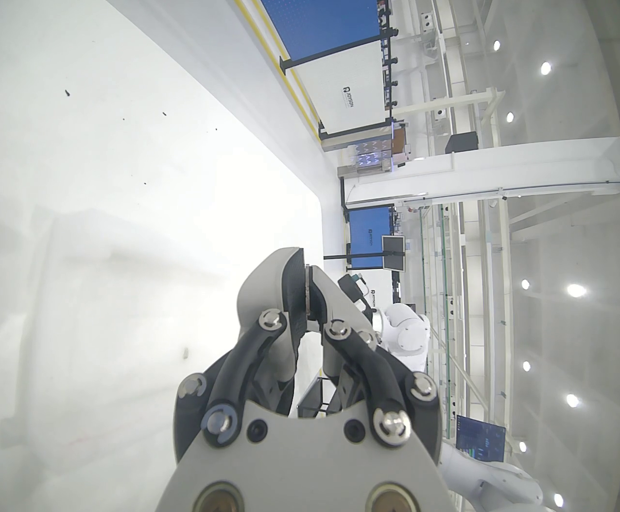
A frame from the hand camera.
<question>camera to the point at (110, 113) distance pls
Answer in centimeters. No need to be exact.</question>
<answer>20 centimeters</answer>
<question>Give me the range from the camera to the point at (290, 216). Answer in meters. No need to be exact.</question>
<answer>0.58 meters</answer>
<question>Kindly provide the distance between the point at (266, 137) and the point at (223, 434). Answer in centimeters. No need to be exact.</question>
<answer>232 centimeters</answer>
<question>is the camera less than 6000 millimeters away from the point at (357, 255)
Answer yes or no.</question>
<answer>yes</answer>
